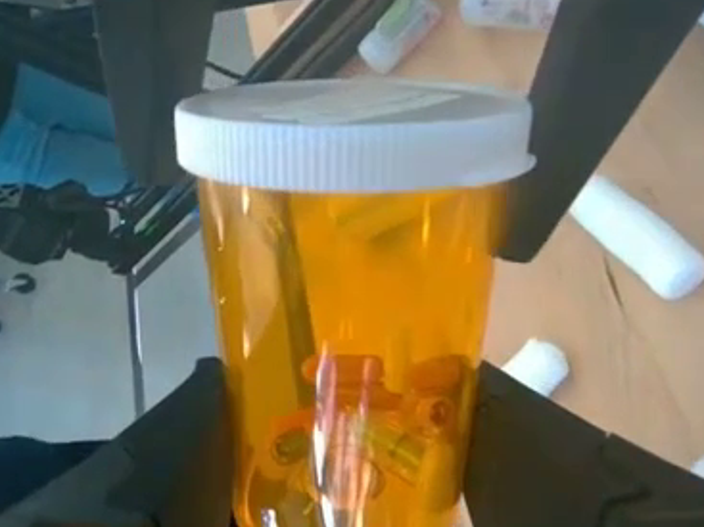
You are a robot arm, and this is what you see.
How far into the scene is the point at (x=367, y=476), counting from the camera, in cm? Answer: 8.9 centimetres
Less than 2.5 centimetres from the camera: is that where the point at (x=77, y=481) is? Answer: No
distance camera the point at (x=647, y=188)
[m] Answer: 0.352 metres
